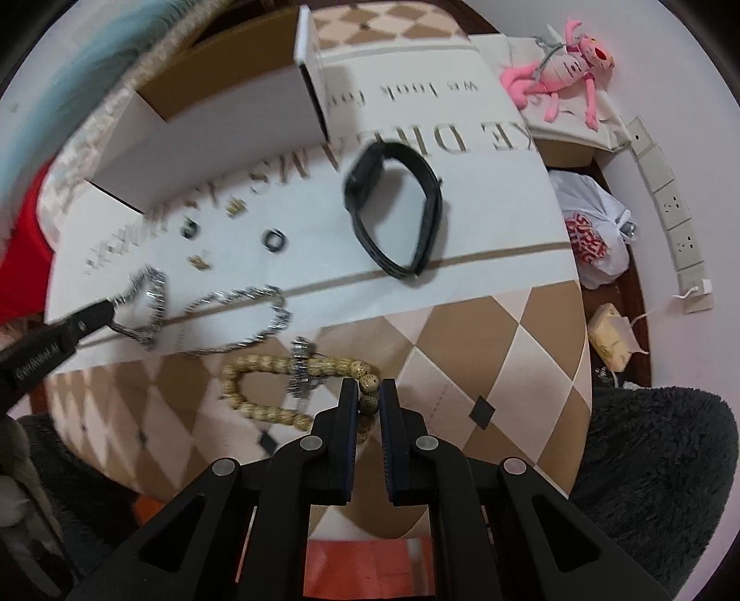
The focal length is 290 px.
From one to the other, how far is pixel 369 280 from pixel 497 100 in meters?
0.187

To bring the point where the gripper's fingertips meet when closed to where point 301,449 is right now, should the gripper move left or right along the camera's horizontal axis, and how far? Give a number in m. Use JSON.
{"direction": "left", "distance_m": 0.020}

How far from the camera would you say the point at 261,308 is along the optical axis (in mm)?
158

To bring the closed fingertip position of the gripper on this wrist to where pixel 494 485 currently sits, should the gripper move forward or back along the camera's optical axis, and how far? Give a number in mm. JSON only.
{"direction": "back", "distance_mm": 69}

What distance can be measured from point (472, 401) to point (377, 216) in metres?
0.117

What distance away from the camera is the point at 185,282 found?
16.7 cm

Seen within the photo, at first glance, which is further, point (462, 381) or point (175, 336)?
point (175, 336)

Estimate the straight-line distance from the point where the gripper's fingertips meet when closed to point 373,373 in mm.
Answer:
18

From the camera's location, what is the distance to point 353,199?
5.39 inches

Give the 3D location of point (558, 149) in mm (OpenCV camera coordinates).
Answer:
(437, -379, 463)

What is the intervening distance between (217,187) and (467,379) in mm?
212

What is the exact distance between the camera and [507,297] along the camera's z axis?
145mm

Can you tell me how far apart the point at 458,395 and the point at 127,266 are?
271 millimetres

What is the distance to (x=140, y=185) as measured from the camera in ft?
0.493

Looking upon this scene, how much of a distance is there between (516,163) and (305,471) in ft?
0.678

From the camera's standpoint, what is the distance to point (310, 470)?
0.068 m

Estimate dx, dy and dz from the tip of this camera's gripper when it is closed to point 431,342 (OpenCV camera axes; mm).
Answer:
(32, -22, 17)

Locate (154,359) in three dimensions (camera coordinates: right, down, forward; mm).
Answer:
(-155, 33, 162)

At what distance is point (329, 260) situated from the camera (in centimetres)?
15.8

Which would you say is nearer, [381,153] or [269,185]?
[381,153]

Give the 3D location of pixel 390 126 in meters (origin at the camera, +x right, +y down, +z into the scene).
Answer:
(0.016, -0.131, 0.168)

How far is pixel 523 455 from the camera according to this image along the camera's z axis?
131 millimetres

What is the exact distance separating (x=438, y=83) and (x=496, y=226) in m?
0.141

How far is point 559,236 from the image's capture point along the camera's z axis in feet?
0.480
